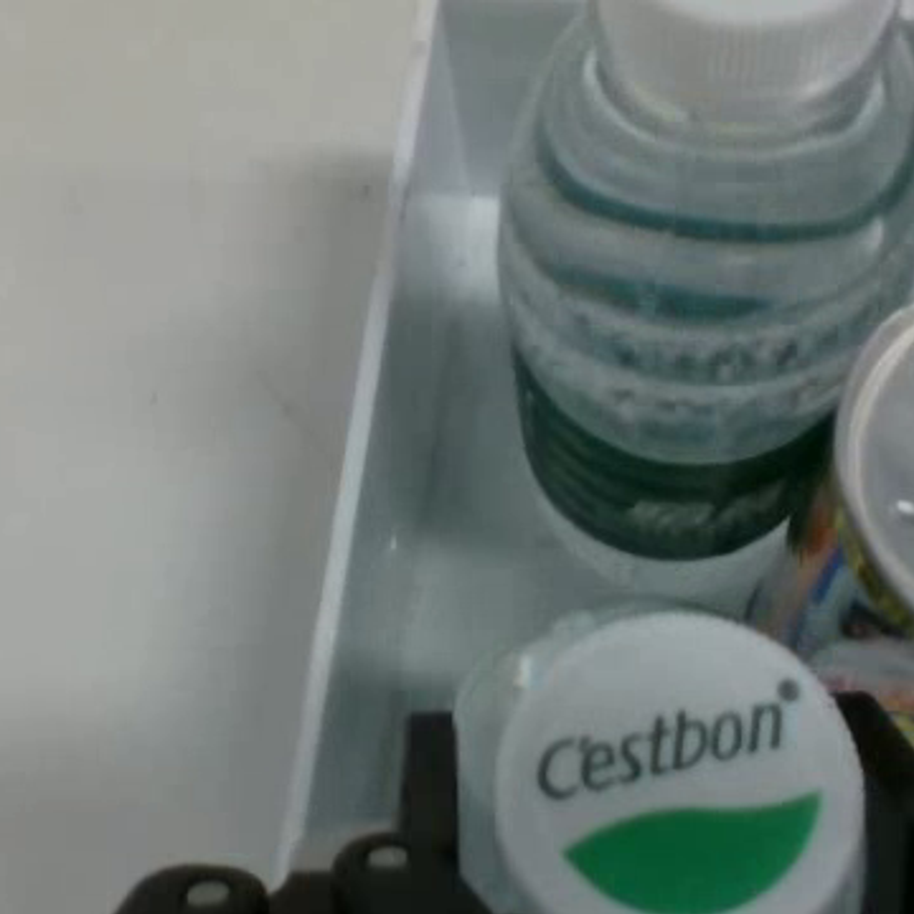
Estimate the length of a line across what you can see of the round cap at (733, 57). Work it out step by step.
True span ≈ 2.7 cm
Edge pixels: (602, 57), (869, 57)
Apparent span = 869 − 602 = 267 px
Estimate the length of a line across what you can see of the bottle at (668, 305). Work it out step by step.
True span ≈ 5.3 cm
Edge pixels: (503, 305), (897, 305)
Apparent span = 897 − 503 = 394 px
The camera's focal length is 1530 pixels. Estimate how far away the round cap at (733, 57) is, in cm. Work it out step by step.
Distance = focal length × true span / apparent span = 1530 × 2.7 / 267 = 15.5 cm
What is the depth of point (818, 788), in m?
0.166
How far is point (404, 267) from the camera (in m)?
0.263
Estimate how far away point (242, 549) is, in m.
0.332
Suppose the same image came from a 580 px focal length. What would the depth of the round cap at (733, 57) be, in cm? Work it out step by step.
Distance = focal length × true span / apparent span = 580 × 2.7 / 267 = 5.9 cm
